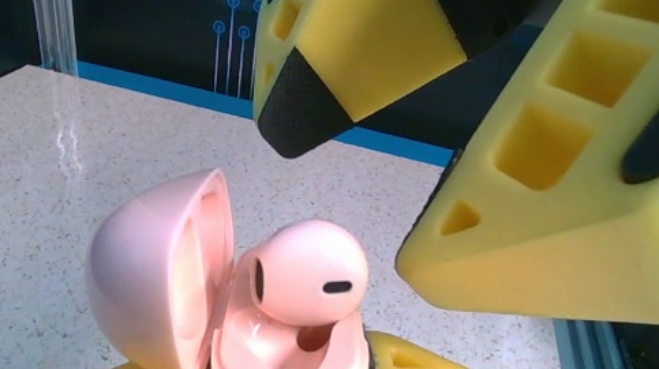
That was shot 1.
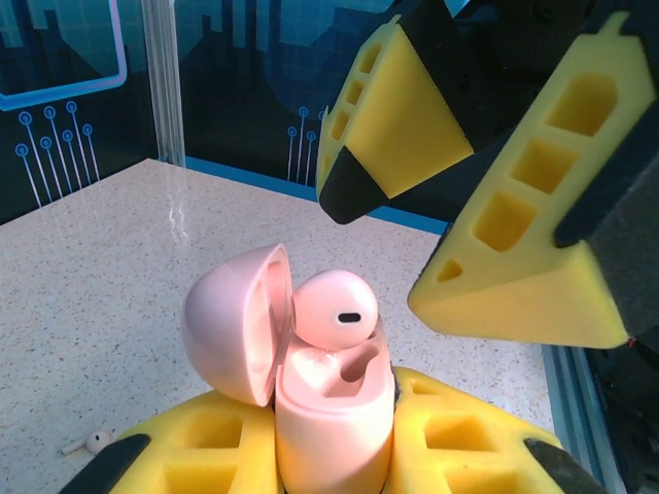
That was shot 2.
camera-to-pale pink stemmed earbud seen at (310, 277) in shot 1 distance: 6.9 cm
